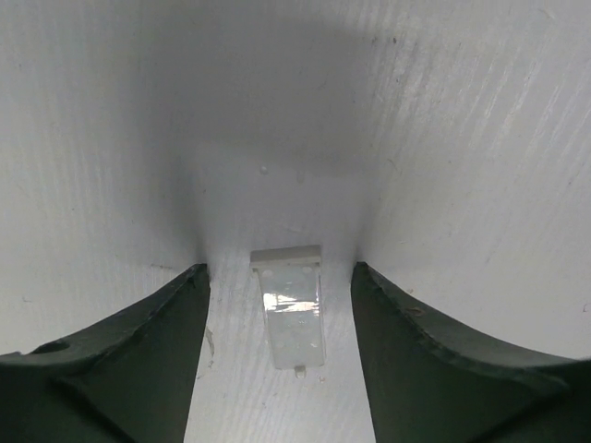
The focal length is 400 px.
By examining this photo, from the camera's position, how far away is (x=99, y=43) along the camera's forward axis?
10.2 centimetres

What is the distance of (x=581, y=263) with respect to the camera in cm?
14.8

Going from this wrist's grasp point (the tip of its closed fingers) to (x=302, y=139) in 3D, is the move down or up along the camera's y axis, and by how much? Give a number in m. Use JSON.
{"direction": "up", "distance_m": 0.042}

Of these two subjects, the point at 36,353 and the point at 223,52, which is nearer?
the point at 36,353

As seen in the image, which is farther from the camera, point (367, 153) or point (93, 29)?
point (367, 153)

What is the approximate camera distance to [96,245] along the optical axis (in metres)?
0.137

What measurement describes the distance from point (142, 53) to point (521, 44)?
0.100m

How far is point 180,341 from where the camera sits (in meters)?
0.104

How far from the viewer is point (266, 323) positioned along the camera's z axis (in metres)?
0.162

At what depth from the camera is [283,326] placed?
163 mm

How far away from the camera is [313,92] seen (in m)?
0.111

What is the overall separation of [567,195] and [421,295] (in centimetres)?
6.0

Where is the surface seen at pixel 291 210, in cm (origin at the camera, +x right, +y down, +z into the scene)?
(-0.2, -0.4, 13.3)

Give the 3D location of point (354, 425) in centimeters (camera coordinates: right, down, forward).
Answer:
(2.9, 10.3, 20.0)

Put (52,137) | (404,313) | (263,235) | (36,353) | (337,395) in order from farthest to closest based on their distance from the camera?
(337,395) → (263,235) → (52,137) → (404,313) → (36,353)

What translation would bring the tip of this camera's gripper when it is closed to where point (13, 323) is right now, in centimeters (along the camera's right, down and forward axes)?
(-10.8, 2.4, 0.7)

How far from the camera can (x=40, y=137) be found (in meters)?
0.115

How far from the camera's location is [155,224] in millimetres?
134

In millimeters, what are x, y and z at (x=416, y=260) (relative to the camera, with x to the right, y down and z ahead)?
(43, 14, 146)

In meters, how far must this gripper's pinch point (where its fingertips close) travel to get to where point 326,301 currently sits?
0.025

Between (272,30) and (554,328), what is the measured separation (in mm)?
160

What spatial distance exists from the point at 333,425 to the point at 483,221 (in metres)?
0.129

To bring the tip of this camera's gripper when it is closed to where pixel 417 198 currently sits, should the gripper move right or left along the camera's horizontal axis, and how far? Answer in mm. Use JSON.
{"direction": "right", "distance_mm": 48}

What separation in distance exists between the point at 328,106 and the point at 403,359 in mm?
70

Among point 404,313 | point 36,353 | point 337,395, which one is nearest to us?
point 36,353

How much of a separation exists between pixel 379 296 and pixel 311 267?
0.140 feet

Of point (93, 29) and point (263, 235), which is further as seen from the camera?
point (263, 235)
